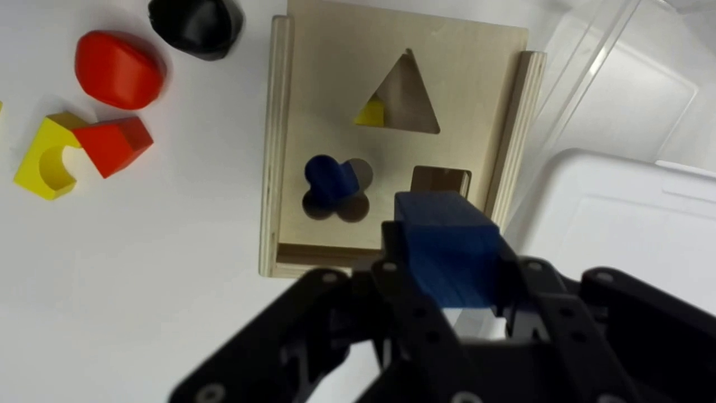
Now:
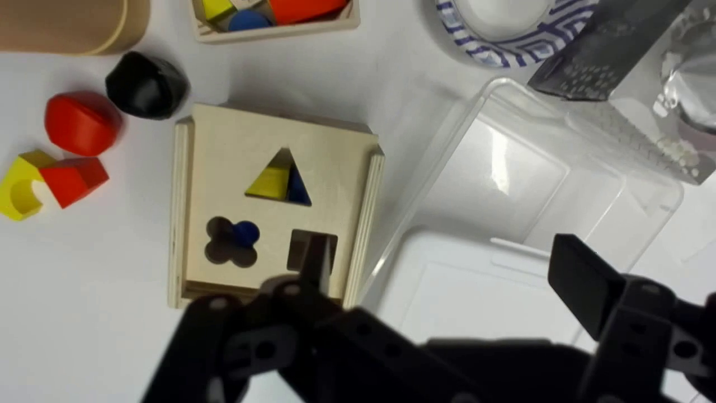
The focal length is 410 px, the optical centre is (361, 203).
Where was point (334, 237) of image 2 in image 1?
[468, 174]
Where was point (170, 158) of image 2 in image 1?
[226, 110]
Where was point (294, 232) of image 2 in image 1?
[416, 169]
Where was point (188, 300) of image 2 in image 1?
[286, 268]
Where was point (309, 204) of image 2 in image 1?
[436, 130]
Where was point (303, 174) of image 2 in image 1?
[430, 89]
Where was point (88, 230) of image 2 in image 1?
[133, 208]
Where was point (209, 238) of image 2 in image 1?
[308, 186]
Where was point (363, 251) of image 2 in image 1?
[511, 187]
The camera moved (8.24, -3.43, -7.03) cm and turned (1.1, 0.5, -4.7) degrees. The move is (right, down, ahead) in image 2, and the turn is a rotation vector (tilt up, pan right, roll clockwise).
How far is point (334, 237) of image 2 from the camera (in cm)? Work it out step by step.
Match in image 1: (468, 174)
Lens distortion: small
With the camera's turn undone = (468, 174) rotated by (-1.1, -0.5, 4.7) degrees = (466, 191)
Shift in x = 466 - 334 = 132 px
Pixels from centre = 466 - 361 = 105 px
Depth = (focal length * move right - pixels from centre * move ahead) / shift = (410 * 8.24 - 105 * (-7.03)) / 132 = (3378.4 - (-738.15)) / 132 = 4116.55 / 132 = 31.2 cm
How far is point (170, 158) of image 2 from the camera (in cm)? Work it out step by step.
Match in image 1: (226, 110)
Lens distortion: small
With the camera's turn undone = (226, 110) rotated by (-1.1, -0.5, 4.7) degrees = (230, 107)
Shift in x = 230 - 170 = 60 px
Pixels from centre = 230 - 361 = -131 px
Depth = (focal length * move right - pixels from centre * move ahead) / shift = (410 * 8.24 - (-131) * (-7.03)) / 60 = (3378.4 - 920.93) / 60 = 2457.47 / 60 = 41.0 cm
